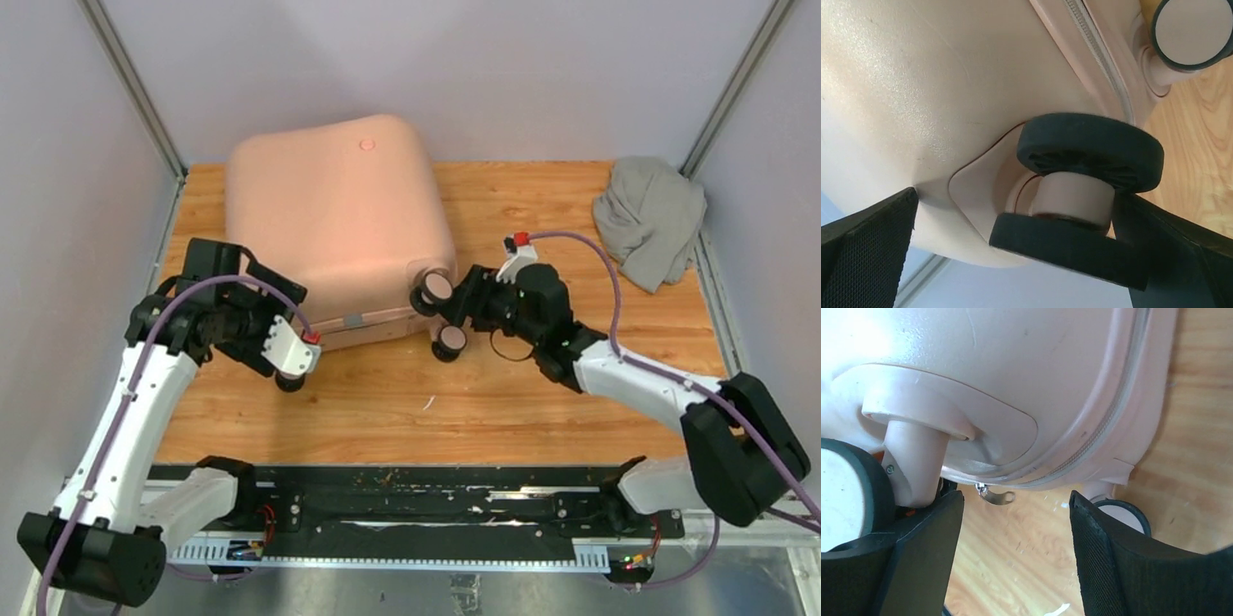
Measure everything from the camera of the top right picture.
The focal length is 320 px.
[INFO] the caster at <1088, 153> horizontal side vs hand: Right
